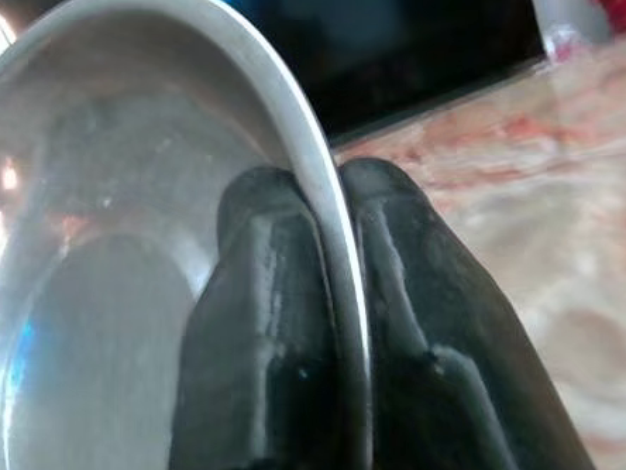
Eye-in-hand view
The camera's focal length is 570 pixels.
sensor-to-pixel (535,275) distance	39.0 centimeters
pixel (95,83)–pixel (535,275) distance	32.7 centimeters
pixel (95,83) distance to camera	14.5 centimeters
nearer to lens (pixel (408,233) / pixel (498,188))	pixel (408,233)
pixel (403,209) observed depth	7.3 centimeters
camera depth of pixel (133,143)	14.5 centimeters
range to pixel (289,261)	6.5 centimeters
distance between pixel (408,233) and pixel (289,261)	1.5 centimeters
